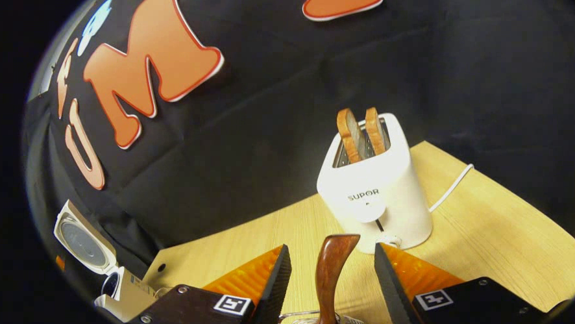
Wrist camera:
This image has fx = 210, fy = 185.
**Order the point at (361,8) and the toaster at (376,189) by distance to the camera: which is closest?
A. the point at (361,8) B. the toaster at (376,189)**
B

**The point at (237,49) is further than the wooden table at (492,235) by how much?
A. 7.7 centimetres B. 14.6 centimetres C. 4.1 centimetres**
B

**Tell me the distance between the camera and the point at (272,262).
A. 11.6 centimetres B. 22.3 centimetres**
A

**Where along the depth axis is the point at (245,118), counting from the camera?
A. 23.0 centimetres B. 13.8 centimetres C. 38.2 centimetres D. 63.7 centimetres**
C

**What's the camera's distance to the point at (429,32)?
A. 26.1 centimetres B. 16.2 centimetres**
A

